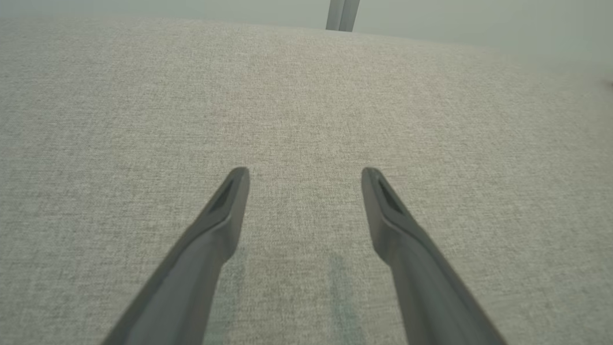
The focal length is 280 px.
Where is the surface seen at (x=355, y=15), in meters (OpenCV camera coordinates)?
(0.115, -0.363, 0.648)

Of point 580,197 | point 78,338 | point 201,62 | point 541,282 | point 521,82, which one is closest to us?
point 78,338

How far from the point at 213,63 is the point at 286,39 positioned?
9.6cm

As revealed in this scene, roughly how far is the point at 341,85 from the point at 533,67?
0.255 metres

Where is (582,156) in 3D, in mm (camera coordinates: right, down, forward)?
(212, -12, 215)

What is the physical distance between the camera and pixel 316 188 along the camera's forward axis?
158 millimetres

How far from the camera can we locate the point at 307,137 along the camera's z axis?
18.4 centimetres

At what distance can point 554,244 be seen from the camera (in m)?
0.159

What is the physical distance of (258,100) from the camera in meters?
0.204

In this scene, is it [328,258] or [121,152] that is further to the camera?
[121,152]

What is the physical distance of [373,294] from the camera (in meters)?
0.127

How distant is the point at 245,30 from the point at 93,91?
17.0 cm

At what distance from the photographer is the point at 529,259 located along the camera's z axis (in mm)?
150

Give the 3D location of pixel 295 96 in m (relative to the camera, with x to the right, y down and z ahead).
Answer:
(-0.008, -0.058, 0.214)

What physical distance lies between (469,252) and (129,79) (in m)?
0.248

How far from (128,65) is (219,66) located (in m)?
0.072

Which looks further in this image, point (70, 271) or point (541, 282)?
point (541, 282)

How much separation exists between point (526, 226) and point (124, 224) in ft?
0.700

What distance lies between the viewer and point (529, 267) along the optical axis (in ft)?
0.483

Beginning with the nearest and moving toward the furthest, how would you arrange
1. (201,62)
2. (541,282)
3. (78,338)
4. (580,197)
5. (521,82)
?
(78,338) → (541,282) → (580,197) → (201,62) → (521,82)

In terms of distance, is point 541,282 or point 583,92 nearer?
point 541,282

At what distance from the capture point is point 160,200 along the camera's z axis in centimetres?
14.0

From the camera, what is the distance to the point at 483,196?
0.172 meters
